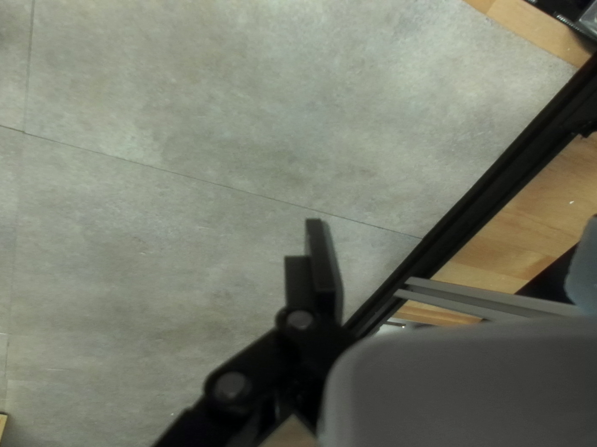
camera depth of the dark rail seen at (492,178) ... 335 millimeters
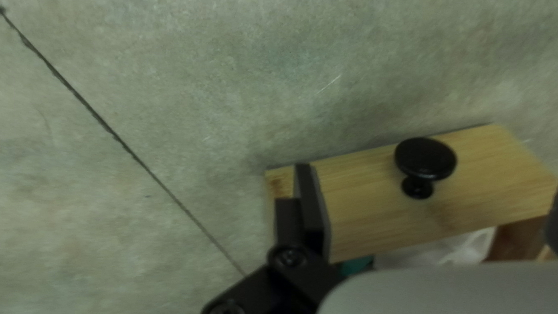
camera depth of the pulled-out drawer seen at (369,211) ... 228 millimeters
